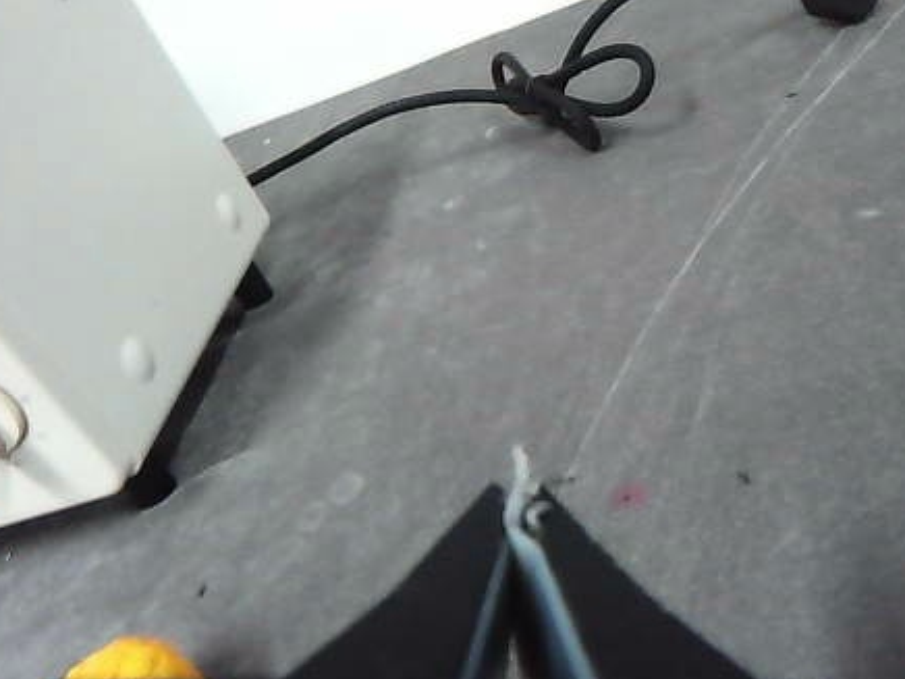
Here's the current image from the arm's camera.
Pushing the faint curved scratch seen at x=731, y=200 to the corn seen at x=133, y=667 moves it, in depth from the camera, closer
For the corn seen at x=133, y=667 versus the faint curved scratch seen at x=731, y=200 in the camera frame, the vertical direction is down.
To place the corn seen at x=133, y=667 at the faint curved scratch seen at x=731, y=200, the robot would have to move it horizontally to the right in the image.
